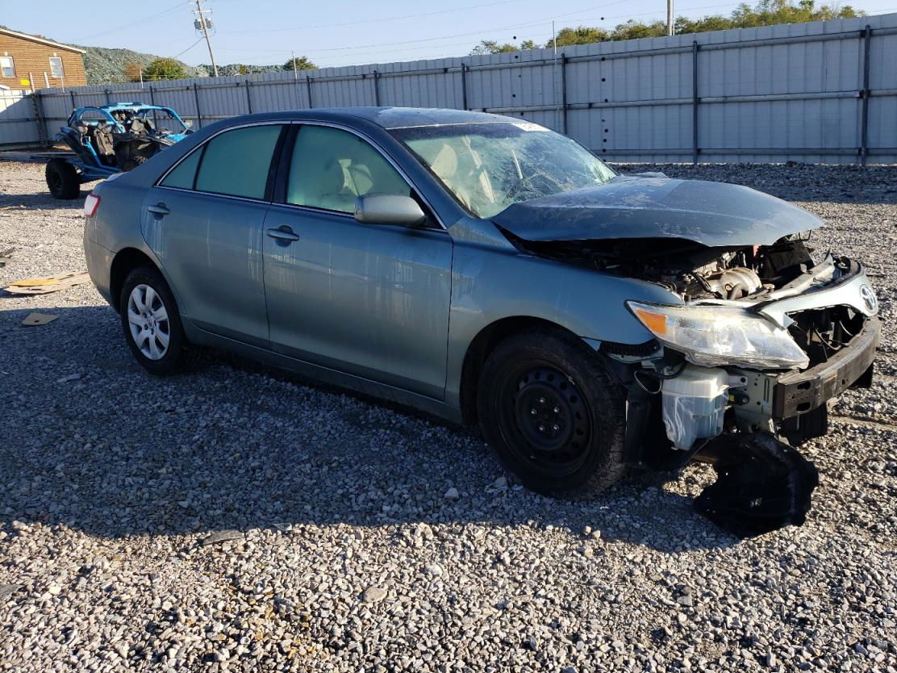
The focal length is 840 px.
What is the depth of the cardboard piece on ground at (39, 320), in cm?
706.2
